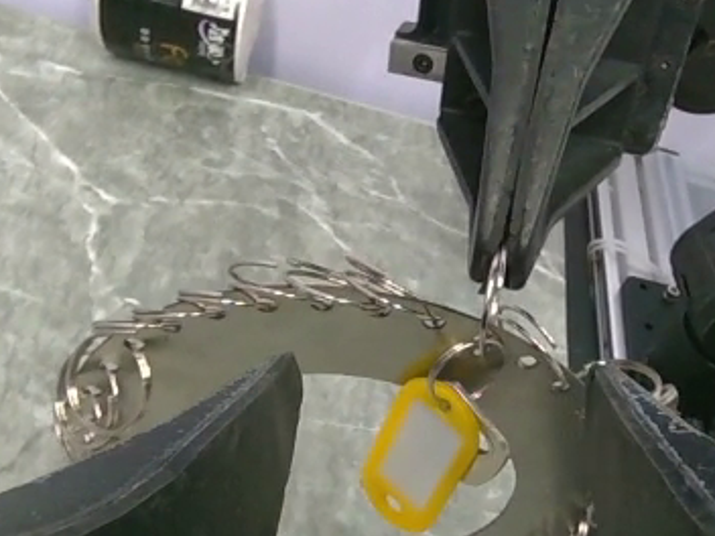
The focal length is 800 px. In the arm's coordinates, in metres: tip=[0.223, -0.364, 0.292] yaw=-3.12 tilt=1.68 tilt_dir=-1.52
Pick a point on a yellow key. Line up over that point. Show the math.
Yellow key: at (421, 457)
Spot straight below the gripper: (387, 515)
Offset right in the image ≈ 0.004 m
Offset up in the image ≈ 0.007 m
Image right, in the arm's axes = (cos(yaw), sin(yaw)) = (cos(-3.12), sin(-3.12)) = (-1.000, -0.022)
Image up, in the arm's axes = (-sin(yaw), cos(yaw)) = (0.022, -1.000)
Move = offset right · image right + offset up · image up = 0.004 · (-1.000, -0.022) + 0.007 · (0.022, -1.000) = (-0.004, -0.007) m
Target = tip + move = (0.223, -0.364) + (-0.004, -0.007) = (0.219, -0.371) m
Distance to move = √((-0.004)² + (-0.007)²) = 0.008 m
Lined up to begin with (within 0.02 m)? 0.008 < 0.02, so yes
